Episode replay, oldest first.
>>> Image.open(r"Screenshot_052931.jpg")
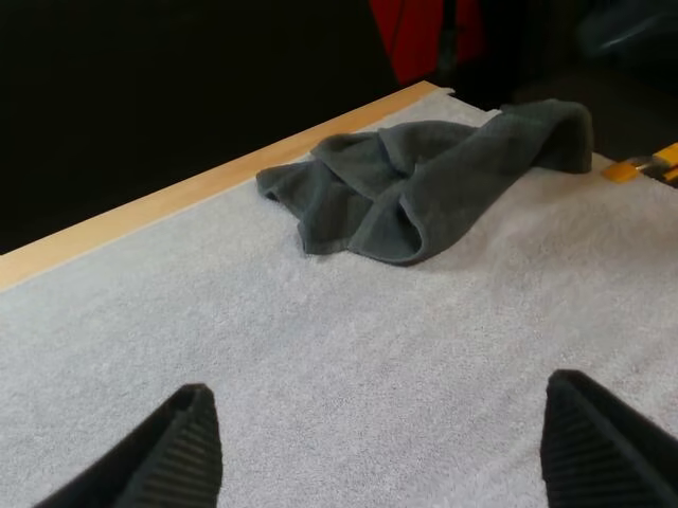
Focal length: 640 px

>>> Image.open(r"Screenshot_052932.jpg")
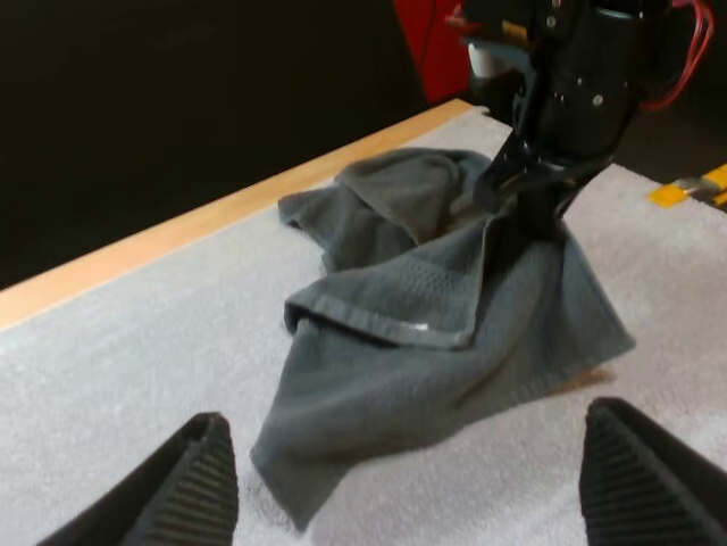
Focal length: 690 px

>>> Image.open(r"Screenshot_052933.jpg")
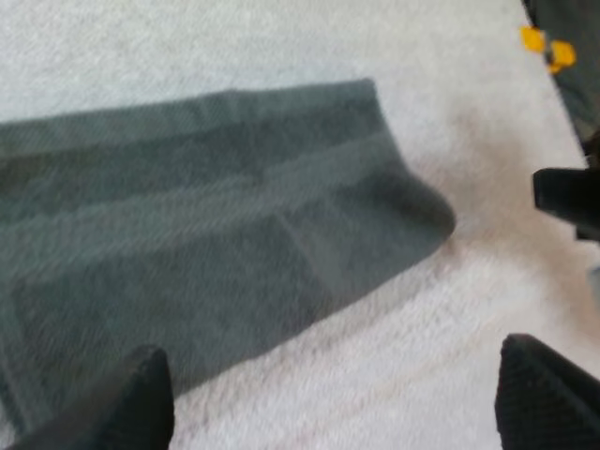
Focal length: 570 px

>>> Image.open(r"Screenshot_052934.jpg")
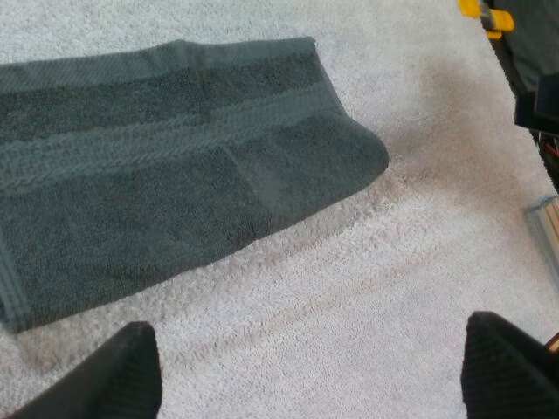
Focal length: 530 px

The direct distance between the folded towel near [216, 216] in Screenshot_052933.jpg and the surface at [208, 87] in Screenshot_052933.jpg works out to 74 millimeters.
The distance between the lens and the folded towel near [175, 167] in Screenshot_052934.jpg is 331 millimeters.
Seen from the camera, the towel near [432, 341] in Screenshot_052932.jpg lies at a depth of 511 millimeters.
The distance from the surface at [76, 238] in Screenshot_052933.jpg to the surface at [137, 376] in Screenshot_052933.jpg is 184 millimeters.
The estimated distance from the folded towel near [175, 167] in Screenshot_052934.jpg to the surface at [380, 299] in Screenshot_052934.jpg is 181 millimeters.
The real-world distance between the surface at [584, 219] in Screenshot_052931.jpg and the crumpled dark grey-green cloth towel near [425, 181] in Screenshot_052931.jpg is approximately 168 millimeters.
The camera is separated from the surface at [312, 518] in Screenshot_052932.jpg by 451 millimeters.
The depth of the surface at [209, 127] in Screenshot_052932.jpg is 863 millimeters.
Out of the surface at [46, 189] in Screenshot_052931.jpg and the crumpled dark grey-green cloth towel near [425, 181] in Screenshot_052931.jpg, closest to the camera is the crumpled dark grey-green cloth towel near [425, 181] in Screenshot_052931.jpg.
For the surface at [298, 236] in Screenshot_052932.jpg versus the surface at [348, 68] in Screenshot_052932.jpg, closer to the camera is the surface at [298, 236] in Screenshot_052932.jpg.
